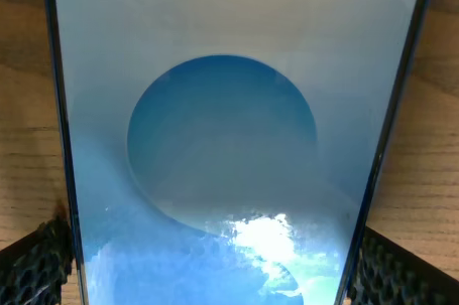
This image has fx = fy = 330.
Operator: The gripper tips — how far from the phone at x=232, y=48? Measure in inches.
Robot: 2.3 in from the fingertips.
